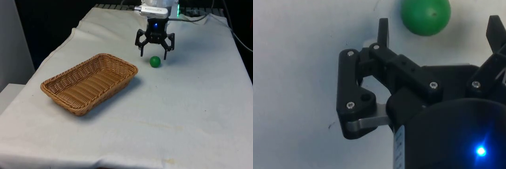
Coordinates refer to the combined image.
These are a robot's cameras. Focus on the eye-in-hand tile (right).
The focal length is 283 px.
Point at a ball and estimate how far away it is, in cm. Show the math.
Location: (425, 10)
Opposite edges: (400, 10), (451, 10)
Apparent span = 451 - 400 = 51 px
Physical span: about 4.3 cm
Depth = focal length * physical span / apparent span = 283 * 4.3 / 51 = 23.9 cm
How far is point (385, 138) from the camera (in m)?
0.38
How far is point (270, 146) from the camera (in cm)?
37.2
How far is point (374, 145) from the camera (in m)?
0.38
